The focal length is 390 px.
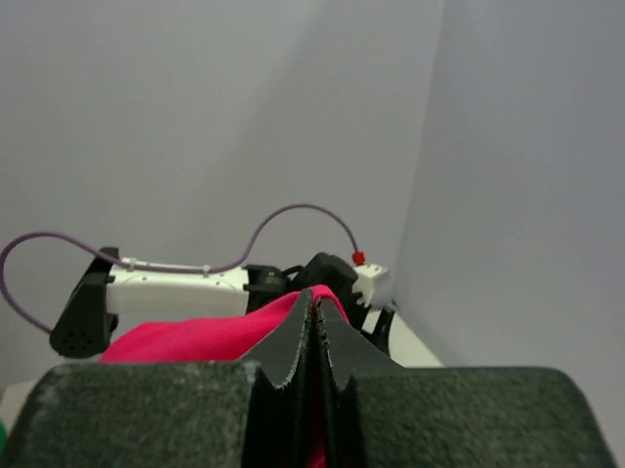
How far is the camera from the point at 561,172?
0.66 meters

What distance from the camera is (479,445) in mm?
30

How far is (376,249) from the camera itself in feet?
3.62

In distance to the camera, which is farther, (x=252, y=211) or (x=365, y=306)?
(x=252, y=211)

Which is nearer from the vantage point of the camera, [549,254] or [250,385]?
[250,385]

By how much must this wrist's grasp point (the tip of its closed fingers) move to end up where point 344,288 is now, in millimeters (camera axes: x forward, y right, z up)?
(417, 37, -53)

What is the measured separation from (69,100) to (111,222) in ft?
0.78

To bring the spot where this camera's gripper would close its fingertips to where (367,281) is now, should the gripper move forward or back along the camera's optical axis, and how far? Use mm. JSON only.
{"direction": "forward", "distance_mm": 465}

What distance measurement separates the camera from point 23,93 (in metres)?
0.62

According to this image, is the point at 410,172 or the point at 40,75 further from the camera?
the point at 410,172

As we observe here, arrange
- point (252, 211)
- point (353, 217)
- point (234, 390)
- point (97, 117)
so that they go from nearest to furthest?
point (234, 390), point (97, 117), point (252, 211), point (353, 217)

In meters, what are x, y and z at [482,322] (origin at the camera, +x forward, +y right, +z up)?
(0.873, 0.371, -0.188)

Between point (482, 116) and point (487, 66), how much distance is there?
0.10 meters

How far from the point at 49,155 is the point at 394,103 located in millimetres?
712

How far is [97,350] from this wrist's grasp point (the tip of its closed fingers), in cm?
47.4

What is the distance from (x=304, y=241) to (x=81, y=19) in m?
0.62

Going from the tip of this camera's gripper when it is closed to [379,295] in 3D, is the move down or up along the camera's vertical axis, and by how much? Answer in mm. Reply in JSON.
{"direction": "down", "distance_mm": 75}

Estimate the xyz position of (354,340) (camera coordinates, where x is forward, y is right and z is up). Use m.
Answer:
(0.091, 0.008, -0.024)

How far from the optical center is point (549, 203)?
26.97 inches

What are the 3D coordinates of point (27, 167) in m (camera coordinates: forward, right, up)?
(0.672, -0.518, 0.130)

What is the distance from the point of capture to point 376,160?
3.136 ft

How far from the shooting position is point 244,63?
73.1cm

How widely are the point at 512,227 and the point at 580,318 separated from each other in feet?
0.67

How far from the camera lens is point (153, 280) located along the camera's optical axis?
19.32 inches

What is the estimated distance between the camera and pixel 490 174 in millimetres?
798

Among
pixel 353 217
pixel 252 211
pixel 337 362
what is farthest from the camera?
pixel 353 217

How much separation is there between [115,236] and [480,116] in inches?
31.56
